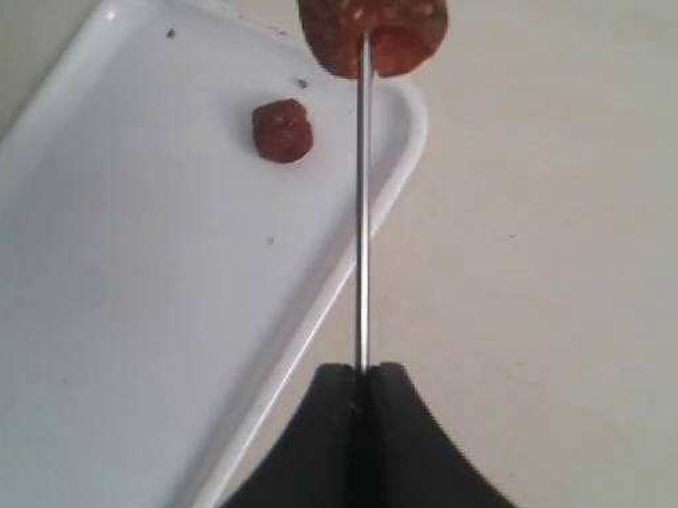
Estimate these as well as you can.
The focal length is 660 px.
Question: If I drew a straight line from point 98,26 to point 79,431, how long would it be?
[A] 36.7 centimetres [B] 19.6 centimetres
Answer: B

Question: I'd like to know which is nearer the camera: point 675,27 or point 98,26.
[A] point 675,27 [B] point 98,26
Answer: A

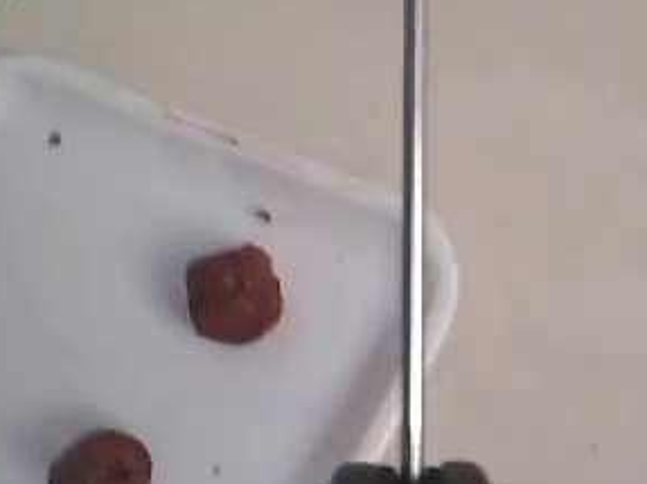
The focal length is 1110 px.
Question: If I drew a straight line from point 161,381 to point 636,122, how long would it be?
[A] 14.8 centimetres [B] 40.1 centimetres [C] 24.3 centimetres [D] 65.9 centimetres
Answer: A

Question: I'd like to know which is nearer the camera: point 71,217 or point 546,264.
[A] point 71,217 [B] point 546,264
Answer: B

